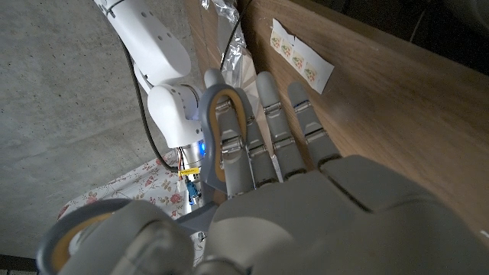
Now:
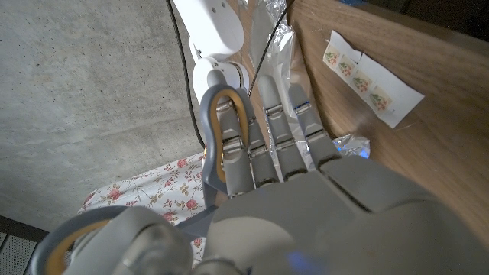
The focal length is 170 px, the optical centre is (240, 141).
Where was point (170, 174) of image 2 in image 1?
[149, 173]
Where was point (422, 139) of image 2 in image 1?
[337, 99]
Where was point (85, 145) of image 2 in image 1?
[49, 156]
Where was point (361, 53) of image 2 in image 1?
[294, 37]
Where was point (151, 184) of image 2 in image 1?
[131, 186]
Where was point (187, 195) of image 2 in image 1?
[170, 190]
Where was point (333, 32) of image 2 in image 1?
[274, 20]
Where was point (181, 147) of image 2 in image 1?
[158, 145]
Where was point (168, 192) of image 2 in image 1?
[150, 191]
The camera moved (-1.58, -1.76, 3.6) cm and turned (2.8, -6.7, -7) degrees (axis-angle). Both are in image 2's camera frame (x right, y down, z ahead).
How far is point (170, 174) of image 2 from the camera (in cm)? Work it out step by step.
Same point in image 1: (149, 173)
Lens distortion: small
Corrected for the turn = (149, 173) rotated by (-2.8, 6.7, 7) degrees = (169, 170)
Parallax in y = 170 − 174 = -4 px, too small to triangulate
Depth ≈ 100.6 cm
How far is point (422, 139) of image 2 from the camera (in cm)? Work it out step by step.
Same point in image 1: (337, 99)
Lens distortion: small
Corrected for the turn = (337, 99) rotated by (-2.8, 6.7, 7) degrees = (369, 119)
Parallax in x = 369 − 422 = -53 px
Pixels from centre = 369 − 240 = 129 px
Depth = (focal length × move right − pixels from centre × move ahead) ÷ parallax = (170 × (-1.58) − 129 × 3.6) ÷ (-53) = (-268.6 − 464.4) ÷ (-53) = -733 ÷ (-53) = 13.8 cm
